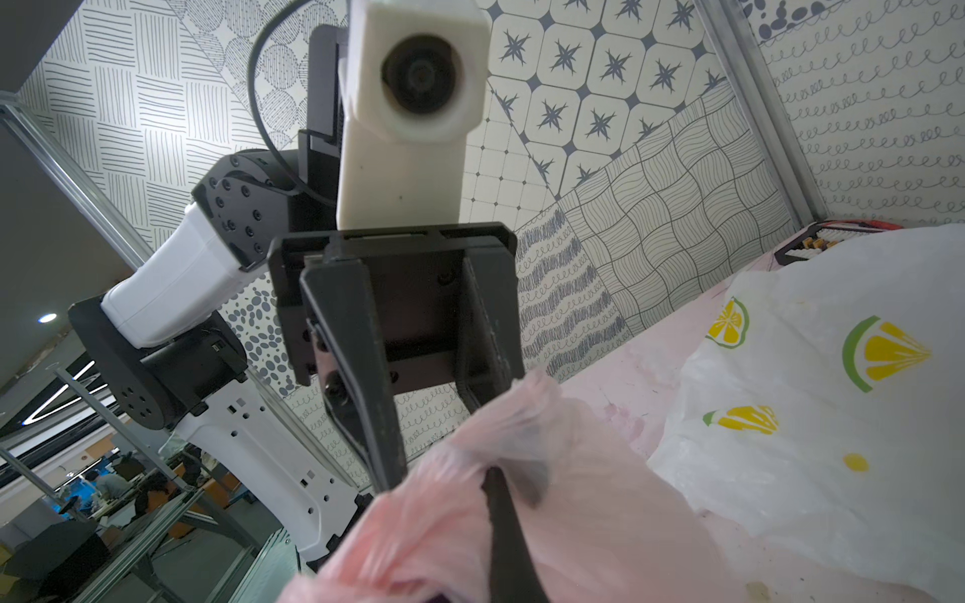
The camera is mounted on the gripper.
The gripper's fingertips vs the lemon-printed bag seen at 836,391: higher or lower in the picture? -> lower
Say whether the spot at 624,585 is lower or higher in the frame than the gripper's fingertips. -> lower
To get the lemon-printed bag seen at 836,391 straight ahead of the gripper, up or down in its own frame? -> down
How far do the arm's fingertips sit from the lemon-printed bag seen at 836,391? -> 391 millimeters
